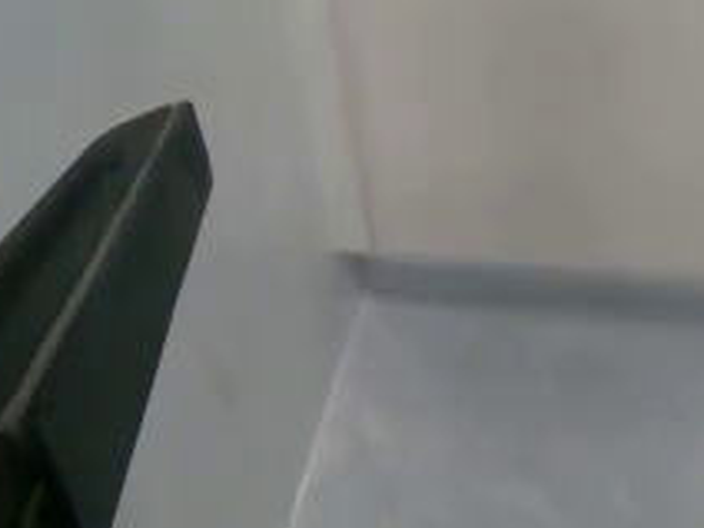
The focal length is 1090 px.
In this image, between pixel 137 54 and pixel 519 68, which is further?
pixel 519 68

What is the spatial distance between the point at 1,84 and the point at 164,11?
0.471ft

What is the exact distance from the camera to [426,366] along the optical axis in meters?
0.92

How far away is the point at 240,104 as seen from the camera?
2.212ft

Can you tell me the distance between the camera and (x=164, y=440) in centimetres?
62.6

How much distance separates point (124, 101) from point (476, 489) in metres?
0.46

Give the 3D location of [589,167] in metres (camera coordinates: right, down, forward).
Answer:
(0.175, -0.071, 0.769)

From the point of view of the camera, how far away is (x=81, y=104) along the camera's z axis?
1.629ft

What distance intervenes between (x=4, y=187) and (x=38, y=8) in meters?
0.07

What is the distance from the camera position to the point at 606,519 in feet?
2.67

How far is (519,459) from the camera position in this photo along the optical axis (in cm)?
85.5

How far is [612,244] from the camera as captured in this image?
0.82 metres

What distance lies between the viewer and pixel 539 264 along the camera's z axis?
84.8 centimetres

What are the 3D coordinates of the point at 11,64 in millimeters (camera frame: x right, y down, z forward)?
(-134, -80, 443)

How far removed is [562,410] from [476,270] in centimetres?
14.2

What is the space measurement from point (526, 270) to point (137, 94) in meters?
0.46

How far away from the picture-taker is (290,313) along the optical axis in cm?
80.3

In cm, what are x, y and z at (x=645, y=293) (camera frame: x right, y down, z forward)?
(25.6, 2.7, 90.9)

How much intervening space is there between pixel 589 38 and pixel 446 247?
233 millimetres
